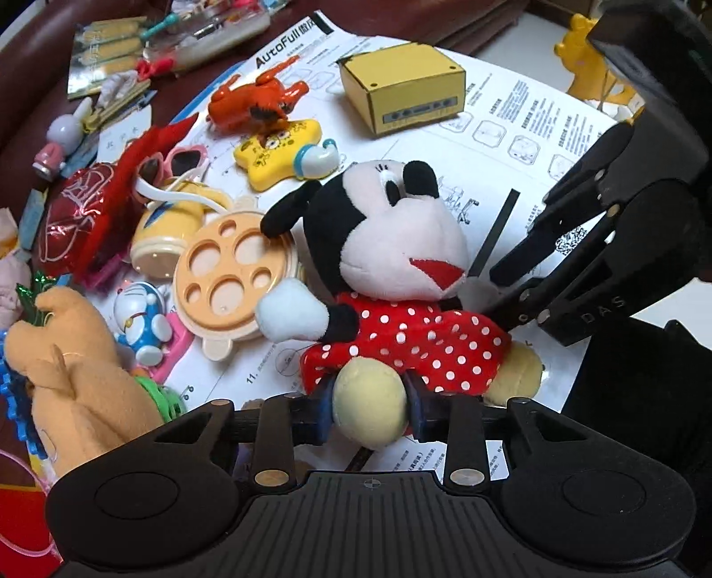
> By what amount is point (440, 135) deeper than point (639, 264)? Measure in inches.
About 8.2 inches
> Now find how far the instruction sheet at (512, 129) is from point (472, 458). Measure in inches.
About 13.3 inches
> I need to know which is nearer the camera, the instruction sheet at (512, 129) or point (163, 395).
Point (163, 395)
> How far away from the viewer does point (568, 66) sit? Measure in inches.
About 22.2 inches
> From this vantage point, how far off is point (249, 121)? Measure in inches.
About 12.3 inches
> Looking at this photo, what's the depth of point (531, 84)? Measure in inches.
About 12.4 inches
